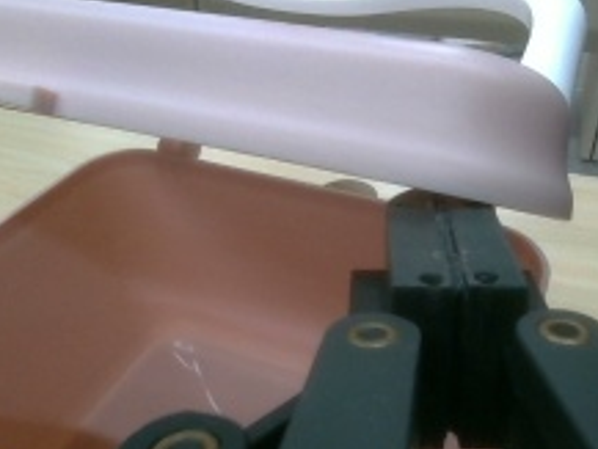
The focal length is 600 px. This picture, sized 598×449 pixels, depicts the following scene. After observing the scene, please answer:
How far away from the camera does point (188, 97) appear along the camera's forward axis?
10.0 cm

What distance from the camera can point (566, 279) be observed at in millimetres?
384

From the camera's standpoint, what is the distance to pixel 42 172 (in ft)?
1.790

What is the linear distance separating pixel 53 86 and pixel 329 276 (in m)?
0.203

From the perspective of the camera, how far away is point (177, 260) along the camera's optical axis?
0.336m

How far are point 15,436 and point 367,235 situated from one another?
0.182 metres

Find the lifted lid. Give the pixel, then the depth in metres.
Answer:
(210, 72), 0.098 metres

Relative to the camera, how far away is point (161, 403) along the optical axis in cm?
34.0

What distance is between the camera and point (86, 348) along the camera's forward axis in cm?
32.2

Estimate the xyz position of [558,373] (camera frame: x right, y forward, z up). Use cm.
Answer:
(2.7, 6.0, -1.6)

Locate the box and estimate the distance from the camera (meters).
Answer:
(70, 320), 0.307 meters

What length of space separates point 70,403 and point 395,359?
29.4cm

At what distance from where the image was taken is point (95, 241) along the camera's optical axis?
308 millimetres

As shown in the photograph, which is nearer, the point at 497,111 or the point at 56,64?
the point at 497,111

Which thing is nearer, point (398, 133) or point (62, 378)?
point (398, 133)

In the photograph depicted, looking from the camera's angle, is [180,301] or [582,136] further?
[582,136]

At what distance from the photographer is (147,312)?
358 mm

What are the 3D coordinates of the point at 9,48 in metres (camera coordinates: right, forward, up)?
(-0.055, 0.121, 0.034)

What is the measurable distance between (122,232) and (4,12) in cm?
20.7
